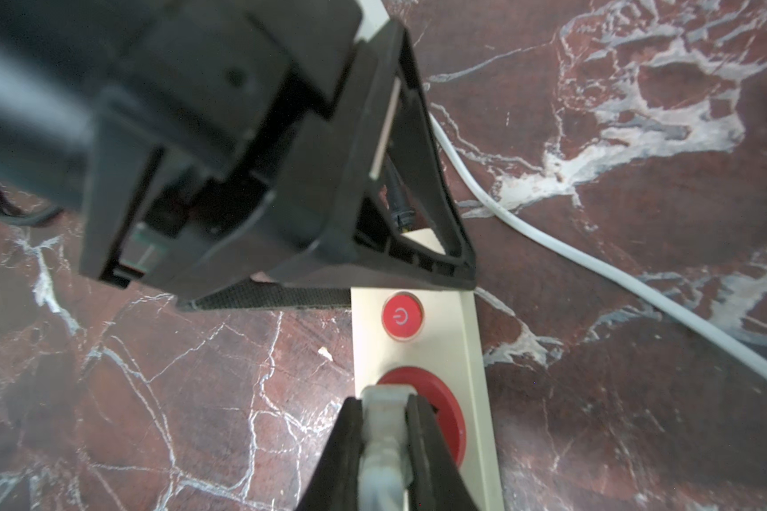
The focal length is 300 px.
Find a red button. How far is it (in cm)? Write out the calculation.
Position in the image: (401, 312)
Edges: (382, 316), (422, 316)
Size in the image = 422 - 382 = 40 px
Actual size ≈ 1.6 cm
Distance = focal length * actual size / size in the image = 300 * 1.6 / 40 = 12.0 cm
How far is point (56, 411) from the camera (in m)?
0.214
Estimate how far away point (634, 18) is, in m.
0.136
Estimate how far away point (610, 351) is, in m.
0.122
